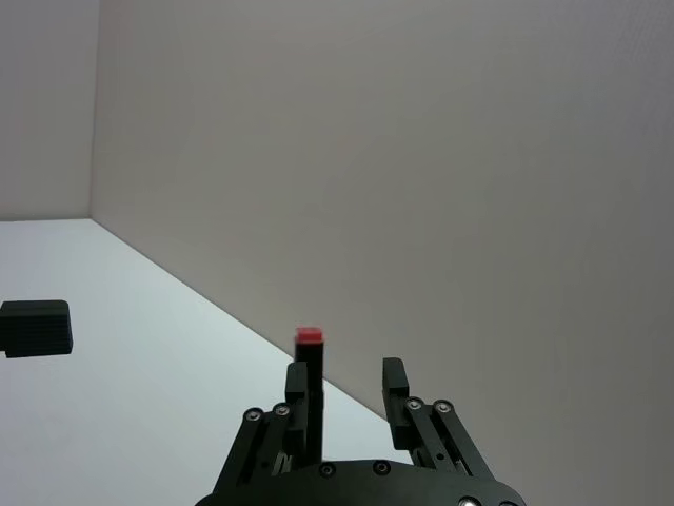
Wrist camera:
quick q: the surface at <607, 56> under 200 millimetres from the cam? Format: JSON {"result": false}
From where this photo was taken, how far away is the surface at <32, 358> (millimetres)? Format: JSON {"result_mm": 396}
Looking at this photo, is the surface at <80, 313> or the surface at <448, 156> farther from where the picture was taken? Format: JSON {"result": "surface at <80, 313>"}
